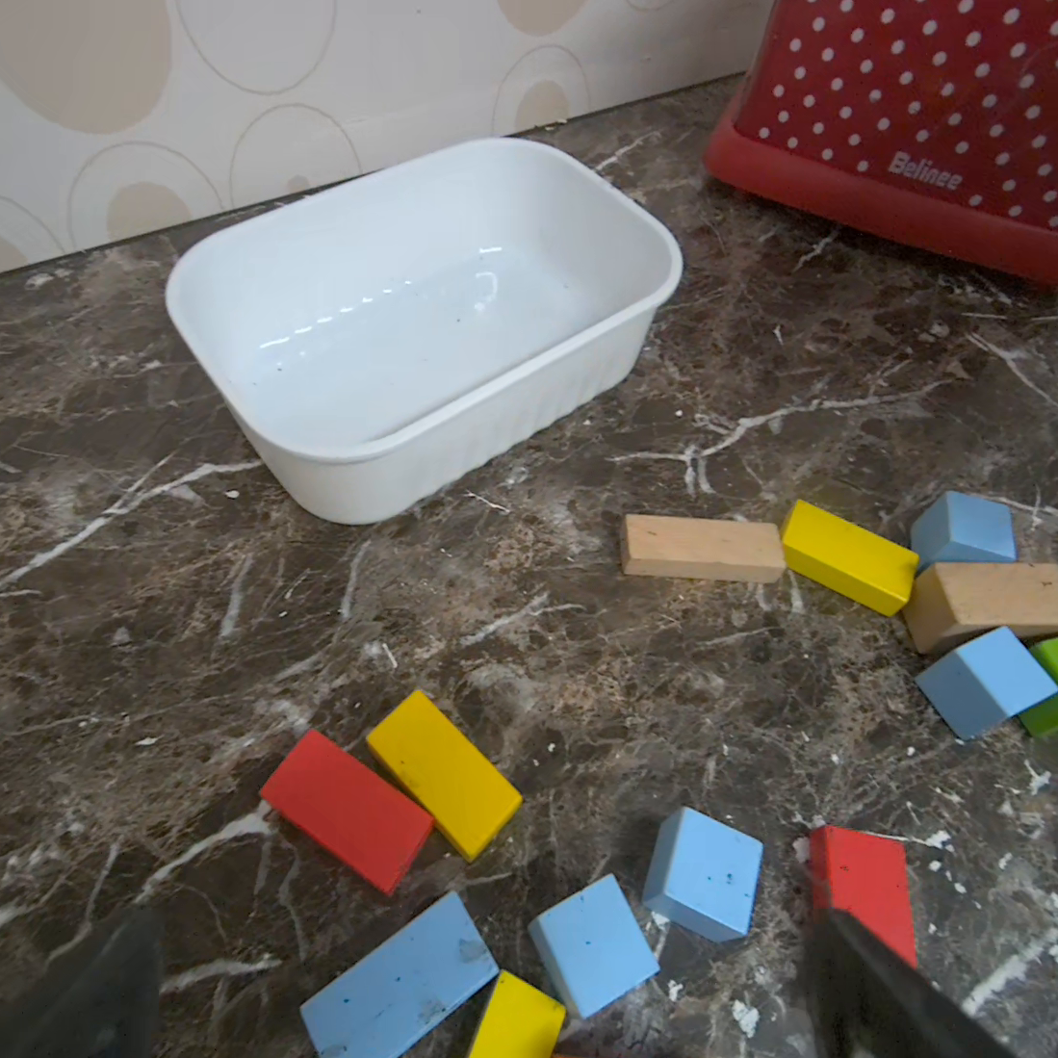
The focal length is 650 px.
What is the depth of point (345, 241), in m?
0.360
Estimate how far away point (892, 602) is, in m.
0.304
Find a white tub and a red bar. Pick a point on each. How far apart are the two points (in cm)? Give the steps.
White tub: at (403, 319), depth ≈ 39.1 cm
Red bar: at (326, 791), depth ≈ 24.3 cm
Offset across the image ≈ 22.1 cm
Depth offset = 39.1 − 24.3 = 14.8 cm
Distance = √(offset across the image² + depth offset²) = √(22.1² + 14.8²) = 26.6 cm
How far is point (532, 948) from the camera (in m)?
0.234
